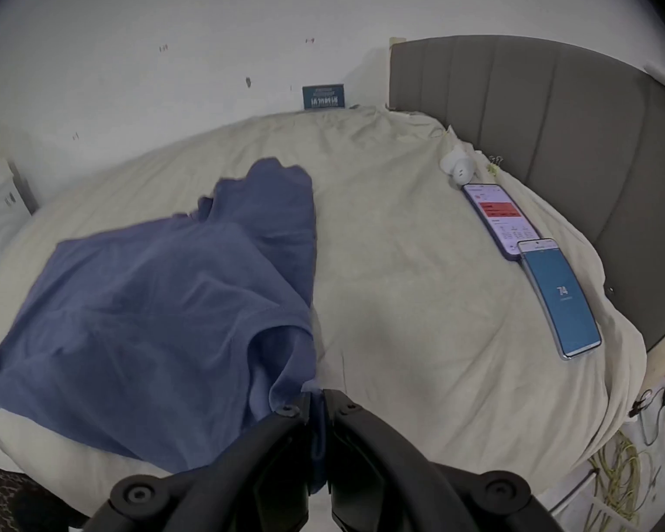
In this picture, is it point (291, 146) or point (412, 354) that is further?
point (291, 146)

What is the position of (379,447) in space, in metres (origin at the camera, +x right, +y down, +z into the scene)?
(0.014, 0.052, 0.058)

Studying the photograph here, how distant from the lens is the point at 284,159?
1.485 feet

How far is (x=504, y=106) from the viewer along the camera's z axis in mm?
320

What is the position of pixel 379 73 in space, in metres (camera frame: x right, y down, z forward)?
(0.214, -0.852, 0.868)

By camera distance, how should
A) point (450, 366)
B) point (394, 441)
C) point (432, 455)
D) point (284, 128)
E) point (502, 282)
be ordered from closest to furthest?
point (394, 441) < point (432, 455) < point (450, 366) < point (502, 282) < point (284, 128)

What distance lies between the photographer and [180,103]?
2.605 feet

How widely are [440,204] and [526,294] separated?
17.0 centimetres

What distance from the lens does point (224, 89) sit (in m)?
0.811

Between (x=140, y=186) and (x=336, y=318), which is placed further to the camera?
(x=140, y=186)

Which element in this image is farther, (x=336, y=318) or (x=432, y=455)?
(x=336, y=318)

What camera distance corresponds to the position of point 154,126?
0.820m

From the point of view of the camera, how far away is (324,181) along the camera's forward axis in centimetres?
37.4

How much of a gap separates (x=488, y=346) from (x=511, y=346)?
0.087ft

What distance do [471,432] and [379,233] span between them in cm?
22.5

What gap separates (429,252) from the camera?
0.263m

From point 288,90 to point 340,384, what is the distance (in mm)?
1115

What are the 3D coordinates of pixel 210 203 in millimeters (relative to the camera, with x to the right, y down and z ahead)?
(-176, -94, 325)

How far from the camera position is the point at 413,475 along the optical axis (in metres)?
0.045

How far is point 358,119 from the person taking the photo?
0.662 meters

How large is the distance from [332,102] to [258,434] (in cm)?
117.3

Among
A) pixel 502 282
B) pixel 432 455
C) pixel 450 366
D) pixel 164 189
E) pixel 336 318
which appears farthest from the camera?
pixel 164 189

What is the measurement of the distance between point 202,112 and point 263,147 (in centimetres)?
64.7
